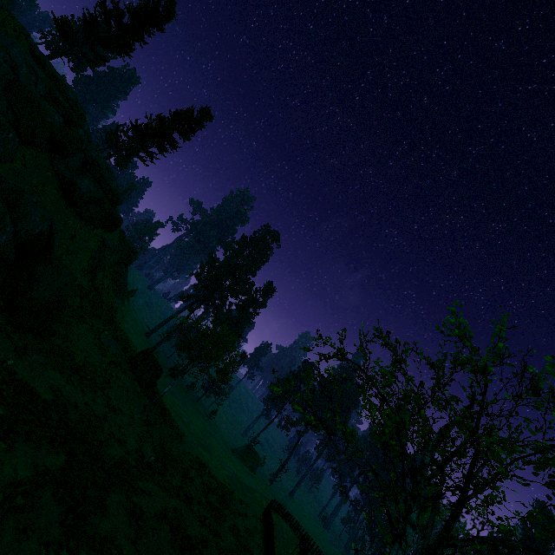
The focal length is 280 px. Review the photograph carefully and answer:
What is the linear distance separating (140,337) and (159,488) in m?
42.5

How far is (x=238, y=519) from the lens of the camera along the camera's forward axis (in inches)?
992

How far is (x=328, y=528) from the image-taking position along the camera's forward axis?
76688mm

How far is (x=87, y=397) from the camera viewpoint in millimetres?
17016

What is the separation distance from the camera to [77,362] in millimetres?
18750

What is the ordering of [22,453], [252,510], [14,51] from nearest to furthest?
1. [22,453]
2. [14,51]
3. [252,510]

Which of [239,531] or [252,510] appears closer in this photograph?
[239,531]

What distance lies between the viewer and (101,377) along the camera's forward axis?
20.4 meters

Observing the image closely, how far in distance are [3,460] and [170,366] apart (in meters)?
64.1

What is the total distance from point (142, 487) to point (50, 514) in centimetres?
657

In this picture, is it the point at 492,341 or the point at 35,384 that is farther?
the point at 35,384

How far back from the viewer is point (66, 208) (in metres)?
23.7

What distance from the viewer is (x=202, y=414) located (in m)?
64.2

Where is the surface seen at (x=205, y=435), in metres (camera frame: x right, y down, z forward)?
(-11.97, 26.48, 46.44)

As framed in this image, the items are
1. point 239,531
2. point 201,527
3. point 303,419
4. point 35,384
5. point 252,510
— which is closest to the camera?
point 35,384

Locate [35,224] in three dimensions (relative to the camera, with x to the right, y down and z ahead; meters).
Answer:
(-13.20, -2.91, 15.16)

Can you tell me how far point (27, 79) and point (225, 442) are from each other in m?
68.4

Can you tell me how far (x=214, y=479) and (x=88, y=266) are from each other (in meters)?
24.7

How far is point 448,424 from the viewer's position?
12562 millimetres

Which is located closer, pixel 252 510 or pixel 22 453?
pixel 22 453

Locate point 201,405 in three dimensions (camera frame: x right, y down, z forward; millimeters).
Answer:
(-19021, 32064, 69562)

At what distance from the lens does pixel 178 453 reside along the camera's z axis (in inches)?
950

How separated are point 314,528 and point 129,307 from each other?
7038 cm
